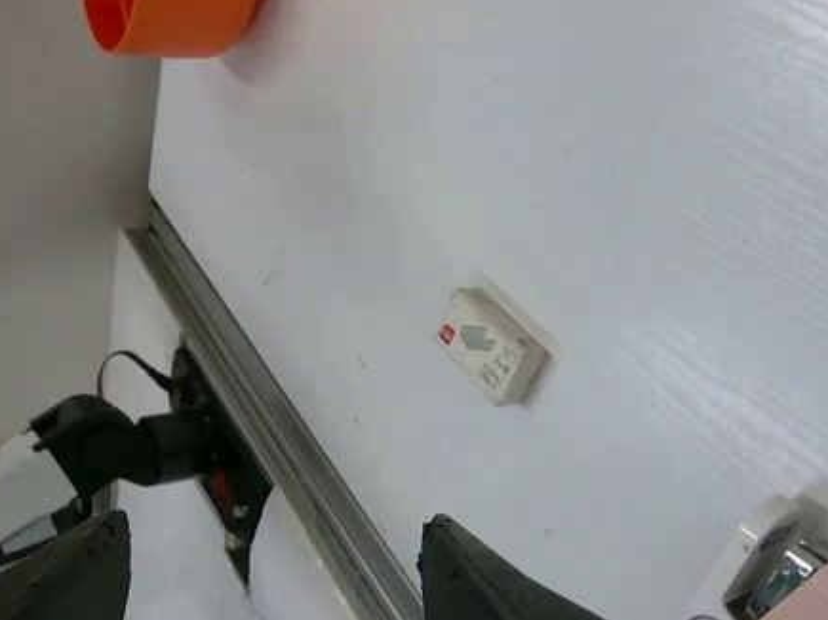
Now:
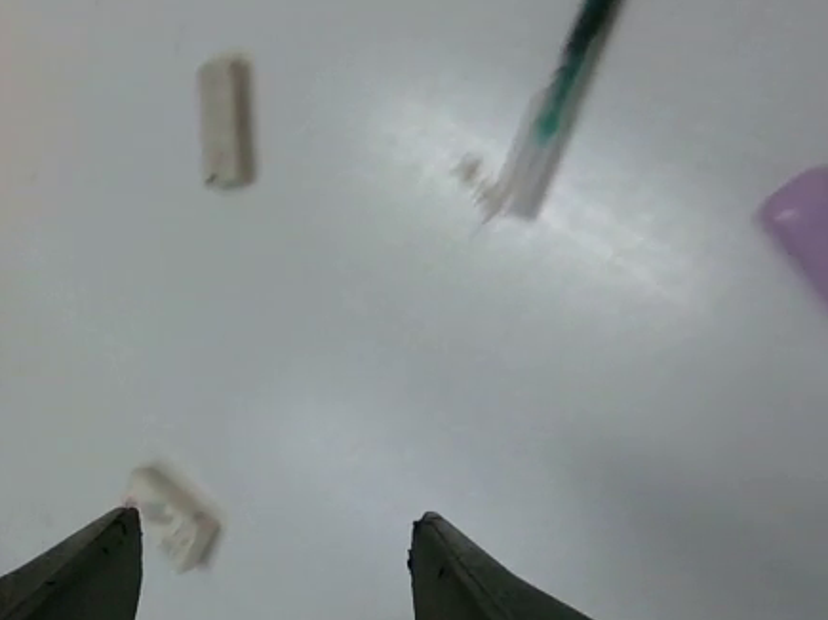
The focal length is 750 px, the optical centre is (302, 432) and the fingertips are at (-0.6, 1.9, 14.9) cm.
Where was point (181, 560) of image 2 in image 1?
[501, 388]
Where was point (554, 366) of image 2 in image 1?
out of view
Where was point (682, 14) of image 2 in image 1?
out of view
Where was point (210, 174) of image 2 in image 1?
out of view
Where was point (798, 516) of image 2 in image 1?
out of view
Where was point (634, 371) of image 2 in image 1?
out of view
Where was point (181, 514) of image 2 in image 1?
[504, 339]
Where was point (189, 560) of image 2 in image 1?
[509, 390]
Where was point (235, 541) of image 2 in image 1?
[564, 378]
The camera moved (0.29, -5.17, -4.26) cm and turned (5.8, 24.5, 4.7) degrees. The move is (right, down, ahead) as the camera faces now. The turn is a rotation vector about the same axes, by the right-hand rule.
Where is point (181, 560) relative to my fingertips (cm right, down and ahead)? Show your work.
Match in image 1: (501, 388)
Lens distortion: small
With the camera's turn undone = (501, 388) rotated by (-5.8, -24.5, -4.7) degrees = (174, 463)
Shift in y = 463 − 560 = -97 px
Pixels from centre = 463 − 432 = 31 px
Depth = (focal length × move down − pixels from centre × move ahead) / shift = (750 × (-5.17) − 31 × (-4.26)) / (-97) = (-3877.5 − (-132.06)) / (-97) = -3745.44 / (-97) = 38.6 cm
Right of the camera = (x − centre x) × depth / focal length = (181 − 302) × 38.6 / 750 = -6.2 cm
Down from the camera = (y − centre y) × depth / focal length = (560 − 432) × 38.6 / 750 = 6.6 cm
From the fingertips = (right, down, depth) − fingertips = (-6.2, 6.6, 38.6) − (-0.6, 1.9, 14.9) = (-5.6, 4.7, 23.7) cm
Is that point where the fingertips would close? no
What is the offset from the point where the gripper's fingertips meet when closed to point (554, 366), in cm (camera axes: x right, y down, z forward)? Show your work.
Match in image 1: out of view, so can't triangulate
Depth by eye ≈ 27.9 cm
Right of the camera = (x − centre x) × depth / focal length = (554 − 302) × 27.9 / 750 = 9.4 cm
Down from the camera = (y − centre y) × depth / focal length = (366 − 432) × 27.9 / 750 = -2.5 cm
From the fingertips = (right, down, depth) − fingertips = (9.4, -2.5, 27.9) − (-0.6, 1.9, 14.9) = (10.0, -4.4, 13.0) cm
Is that point where the fingertips would close? no
